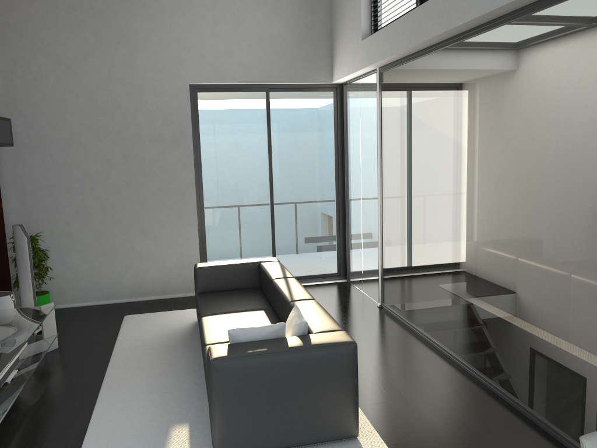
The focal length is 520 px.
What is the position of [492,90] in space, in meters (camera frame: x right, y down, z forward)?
(1.37, -0.95, 3.66)

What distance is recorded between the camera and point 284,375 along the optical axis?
310cm

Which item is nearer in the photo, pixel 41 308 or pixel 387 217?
pixel 41 308

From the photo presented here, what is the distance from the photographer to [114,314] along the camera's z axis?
609cm

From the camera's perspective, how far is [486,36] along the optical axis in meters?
3.69

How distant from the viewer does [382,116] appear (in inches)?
222

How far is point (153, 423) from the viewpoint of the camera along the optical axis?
11.7 ft

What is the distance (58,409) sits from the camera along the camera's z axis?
151 inches

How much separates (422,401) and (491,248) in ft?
4.03

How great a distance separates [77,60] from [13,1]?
0.90 metres

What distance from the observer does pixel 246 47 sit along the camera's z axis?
6507mm

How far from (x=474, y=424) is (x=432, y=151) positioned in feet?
7.47

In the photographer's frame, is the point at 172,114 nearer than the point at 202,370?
No

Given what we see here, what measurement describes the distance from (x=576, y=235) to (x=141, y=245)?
16.6 ft

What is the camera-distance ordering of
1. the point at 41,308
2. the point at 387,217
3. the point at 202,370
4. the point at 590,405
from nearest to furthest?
1. the point at 590,405
2. the point at 202,370
3. the point at 41,308
4. the point at 387,217

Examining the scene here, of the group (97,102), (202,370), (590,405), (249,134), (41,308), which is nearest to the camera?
(590,405)

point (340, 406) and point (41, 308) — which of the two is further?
point (41, 308)

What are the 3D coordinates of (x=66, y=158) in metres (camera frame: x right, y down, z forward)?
(-2.78, -0.78, 6.20)

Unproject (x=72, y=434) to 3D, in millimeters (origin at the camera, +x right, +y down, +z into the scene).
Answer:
(-1521, 1419, 3481)

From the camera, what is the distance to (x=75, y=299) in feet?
21.1

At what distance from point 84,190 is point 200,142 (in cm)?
154

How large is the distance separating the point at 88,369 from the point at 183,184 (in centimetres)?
272

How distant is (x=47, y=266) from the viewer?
20.7ft
